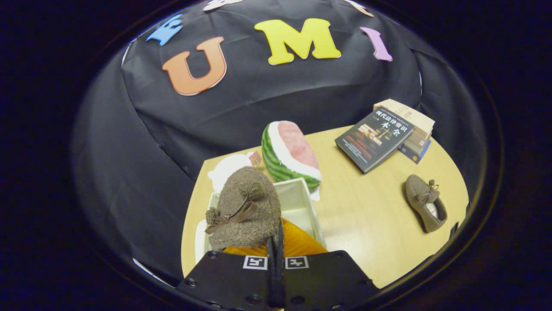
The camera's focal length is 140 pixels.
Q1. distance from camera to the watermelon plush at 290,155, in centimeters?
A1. I'd say 33.8 centimetres.

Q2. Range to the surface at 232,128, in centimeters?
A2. About 65.0 centimetres.

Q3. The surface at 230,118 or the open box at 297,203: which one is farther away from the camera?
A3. the surface at 230,118

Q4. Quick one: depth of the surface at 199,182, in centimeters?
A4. Its depth is about 55.0 centimetres.

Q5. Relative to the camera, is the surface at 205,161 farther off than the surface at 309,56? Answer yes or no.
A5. yes

